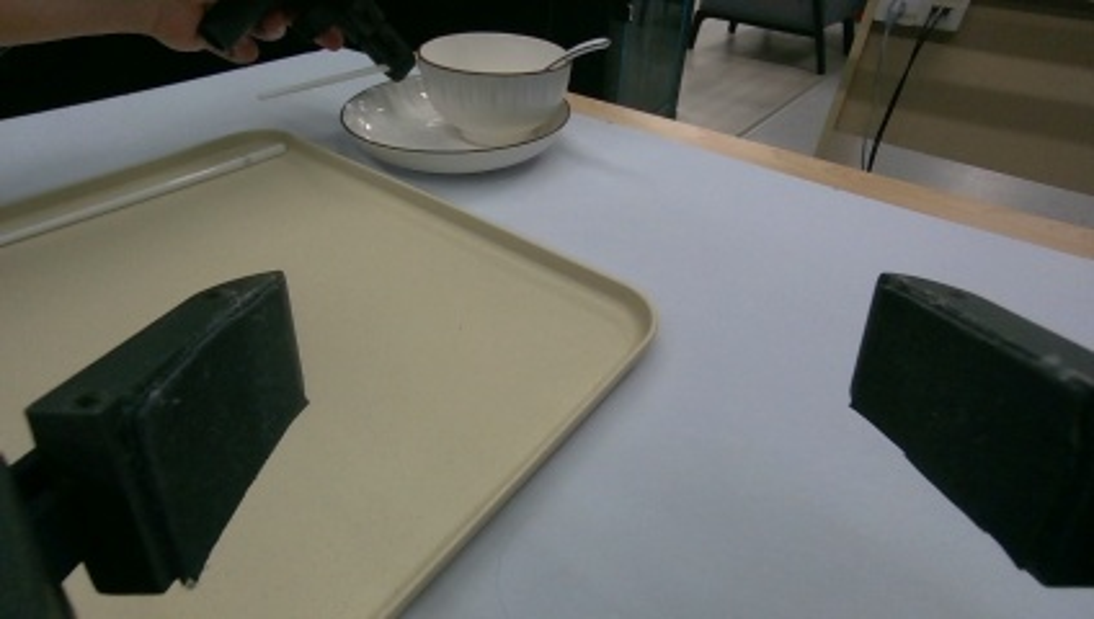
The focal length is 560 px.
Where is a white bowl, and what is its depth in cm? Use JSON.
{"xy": [496, 94], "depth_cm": 39.3}
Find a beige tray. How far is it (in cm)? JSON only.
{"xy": [473, 339], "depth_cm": 27.9}
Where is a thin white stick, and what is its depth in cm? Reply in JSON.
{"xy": [223, 168], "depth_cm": 40.9}
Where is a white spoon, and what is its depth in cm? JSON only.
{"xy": [576, 52], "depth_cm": 41.8}
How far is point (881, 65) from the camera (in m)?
1.287
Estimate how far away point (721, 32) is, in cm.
350.2
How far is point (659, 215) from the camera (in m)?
0.383
